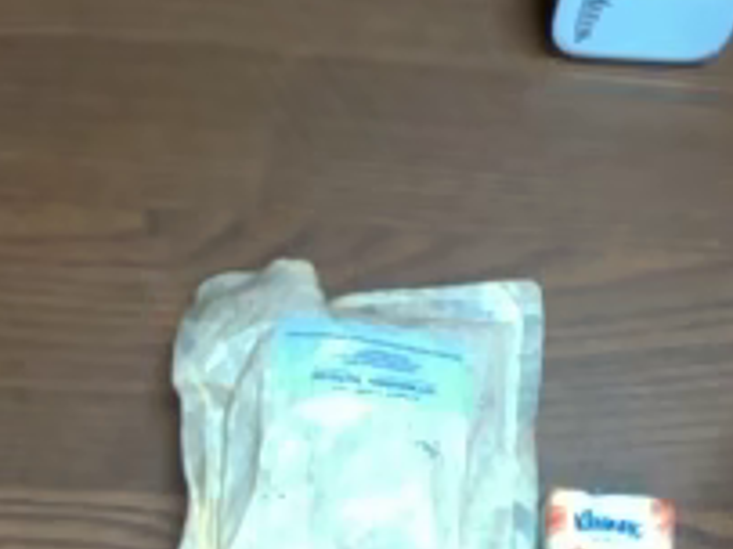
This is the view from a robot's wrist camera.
The 3D distance between point (337, 525) and point (12, 532) comes to 4.8 in.
Point (337, 525) has a depth from the camera of 16.6 in.
From the camera's viewpoint, the closer of point (550, 204) and point (12, 532) is point (12, 532).
The distance of point (503, 225) from point (550, 204) is about 1.0 in.
Point (59, 204) is at a depth of 19.9 in.
Relative to the camera, point (503, 225) sits at a depth of 20.5 in.
Point (691, 435) is at a depth of 19.1 in.
The camera is separated from point (698, 514) by 18.5 in.
